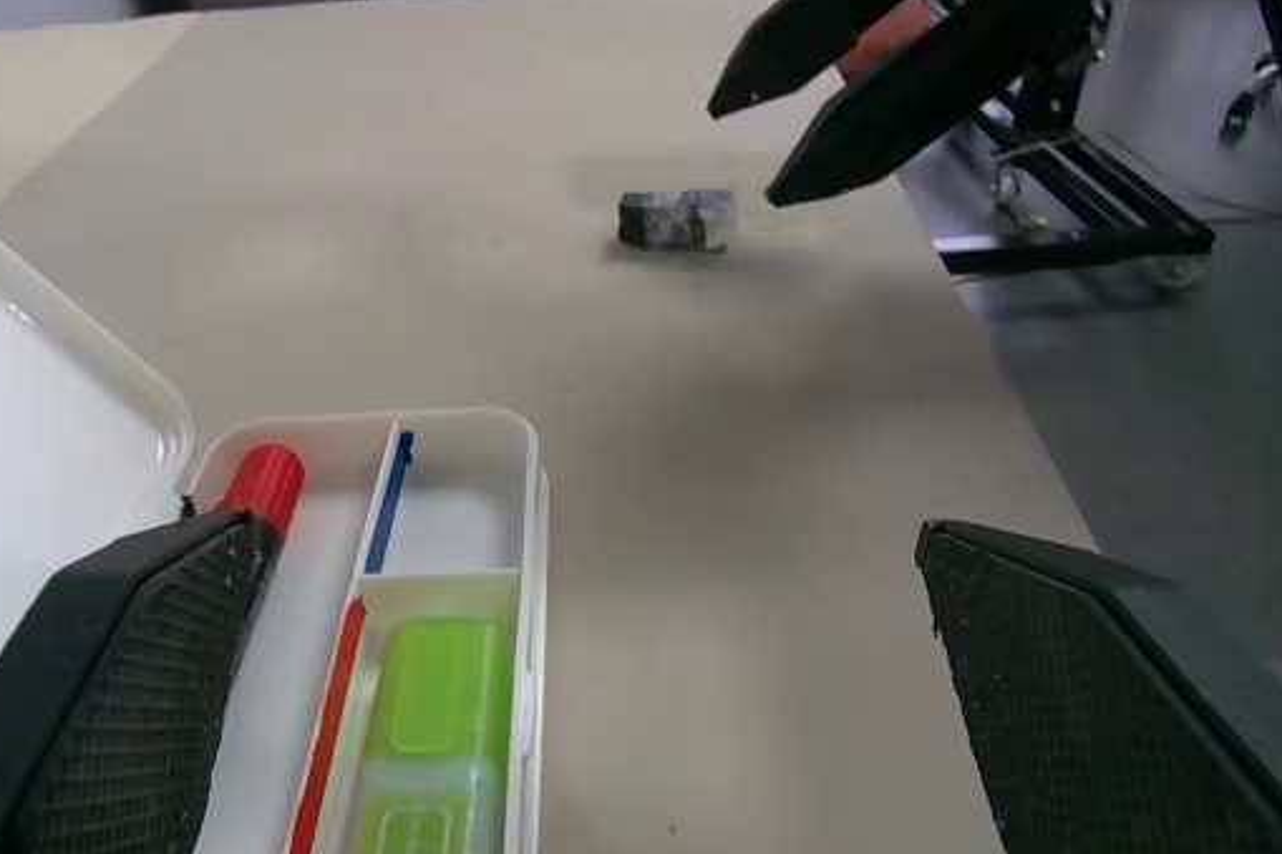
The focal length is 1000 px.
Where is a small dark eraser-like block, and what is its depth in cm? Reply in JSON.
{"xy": [691, 220], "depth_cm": 33.6}
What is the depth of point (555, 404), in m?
0.278
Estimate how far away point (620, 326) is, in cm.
31.0
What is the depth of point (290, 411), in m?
0.279
